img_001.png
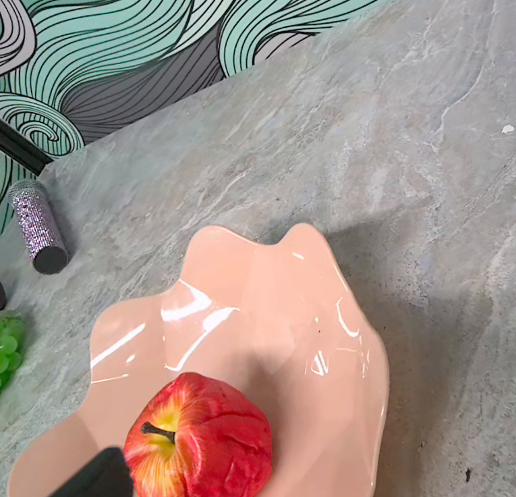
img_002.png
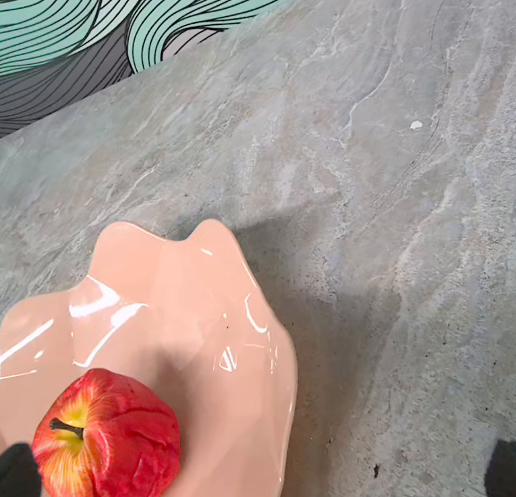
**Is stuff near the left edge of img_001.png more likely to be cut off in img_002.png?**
yes

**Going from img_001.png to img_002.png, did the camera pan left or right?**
right

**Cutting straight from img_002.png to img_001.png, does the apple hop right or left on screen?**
right

